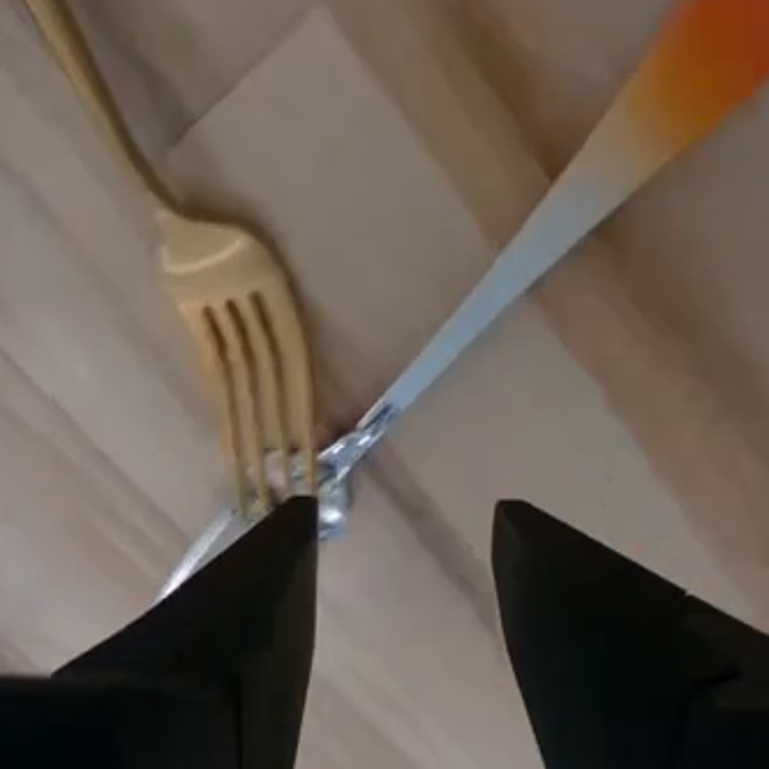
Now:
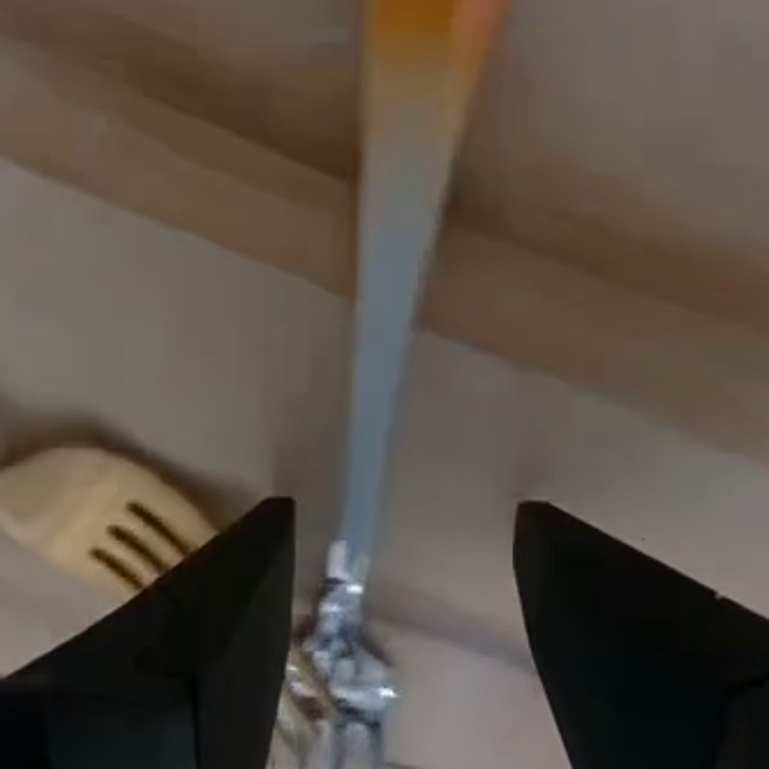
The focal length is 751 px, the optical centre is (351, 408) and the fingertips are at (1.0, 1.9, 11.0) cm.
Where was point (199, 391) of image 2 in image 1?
[351, 242]
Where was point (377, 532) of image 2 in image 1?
[406, 409]
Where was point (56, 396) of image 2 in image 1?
[252, 187]
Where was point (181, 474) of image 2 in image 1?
[300, 290]
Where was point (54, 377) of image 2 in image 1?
[262, 176]
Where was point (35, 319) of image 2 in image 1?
[277, 132]
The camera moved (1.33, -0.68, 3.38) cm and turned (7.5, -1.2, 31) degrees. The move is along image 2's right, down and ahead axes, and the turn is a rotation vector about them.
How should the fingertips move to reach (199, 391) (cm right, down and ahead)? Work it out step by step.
Same point in image 1: (351, 242)
Lens distortion: small
Corrected for the turn = (351, 242) rotated by (-7.5, 1.2, -31) degrees = (308, 357)
Parallax in x = 308 − 199 = 109 px
Pixels from centre = 308 − 351 = -43 px
Depth = (focal length × move right − pixels from centre × move ahead) / parallax = (751 × 1.33 − (-43) × 3.38) / 109 = (998.83 − (-145.34)) / 109 = 1144.17 / 109 = 10.5 cm
Right of the camera = (x − centre x) × depth / focal length = (199 − 351) × 10.5 / 751 = -2.1 cm
Down from the camera = (y − centre y) × depth / focal length = (391 − 408) × 10.5 / 751 = -0.2 cm
From the fingertips = (right, down, depth) − fingertips = (-2.1, -0.2, 10.5) − (1.0, 1.9, 11.0) = (-3.1, -2.1, -0.5) cm
Between the fingers? no
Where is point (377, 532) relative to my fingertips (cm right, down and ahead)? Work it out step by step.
Same point in image 1: (406, 409)
Lens distortion: small
Corrected for the turn = (406, 409) rotated by (-7.5, 1.2, -31) degrees = (440, 470)
Parallax in x = 440 − 377 = 63 px
Pixels from centre = 440 − 351 = 89 px
Depth = (focal length × move right − pixels from centre × move ahead) / parallax = (751 × 1.33 − 89 × 3.38) / 63 = (998.83 − 300.82) / 63 = 698.01 / 63 = 11.1 cm
Right of the camera = (x − centre x) × depth / focal length = (377 − 351) × 11.1 / 751 = 0.4 cm
Down from the camera = (y − centre y) × depth / focal length = (532 − 408) × 11.1 / 751 = 1.8 cm
From the fingertips = (right, down, depth) − fingertips = (0.4, 1.8, 11.1) − (1.0, 1.9, 11.0) = (-0.6, -0.1, 0.1) cm
Between the fingers? yes
